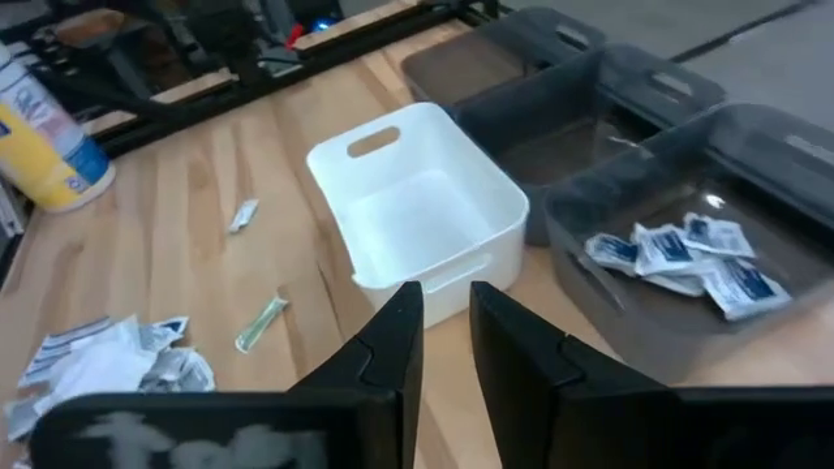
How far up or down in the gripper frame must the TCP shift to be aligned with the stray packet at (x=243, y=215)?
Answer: down 9.8 cm
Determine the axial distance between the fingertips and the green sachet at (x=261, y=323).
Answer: ~23.2 cm
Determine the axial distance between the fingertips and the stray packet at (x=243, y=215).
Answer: ~36.8 cm
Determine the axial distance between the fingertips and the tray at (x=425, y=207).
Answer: ~31.9 cm
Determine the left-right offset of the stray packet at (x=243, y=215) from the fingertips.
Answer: left 21.0 cm
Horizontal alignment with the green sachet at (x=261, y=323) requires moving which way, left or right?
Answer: left
